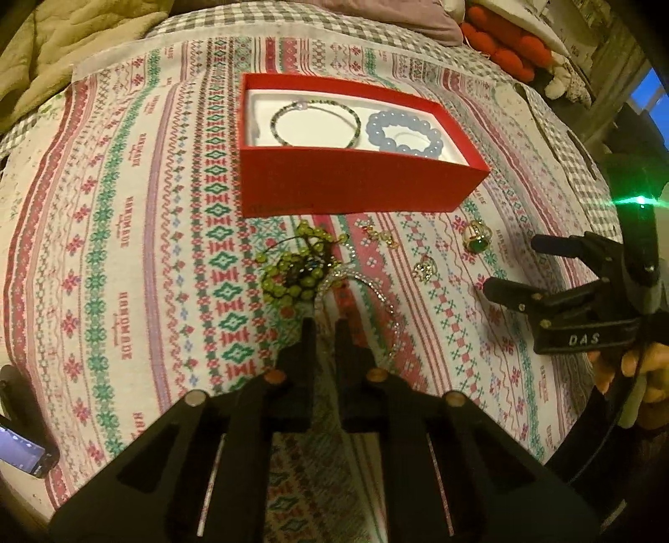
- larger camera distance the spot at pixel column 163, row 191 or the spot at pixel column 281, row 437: The spot at pixel column 163, row 191
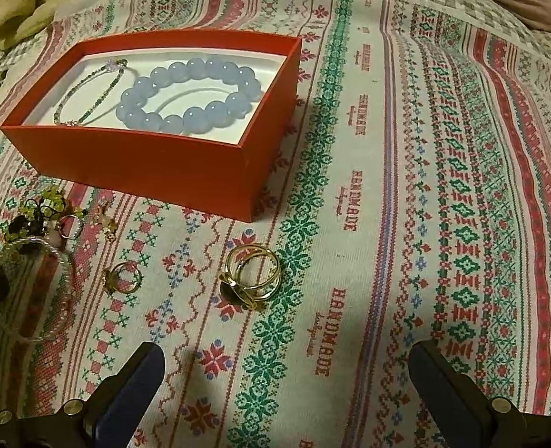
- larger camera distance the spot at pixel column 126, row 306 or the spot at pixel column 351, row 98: The spot at pixel column 351, row 98
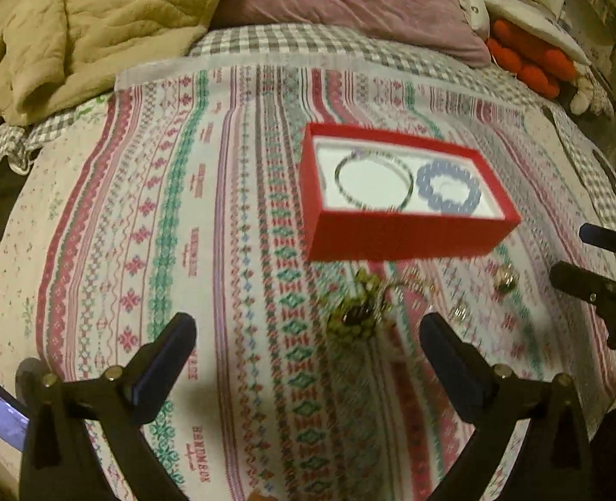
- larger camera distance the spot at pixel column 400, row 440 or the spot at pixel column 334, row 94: The spot at pixel column 334, row 94
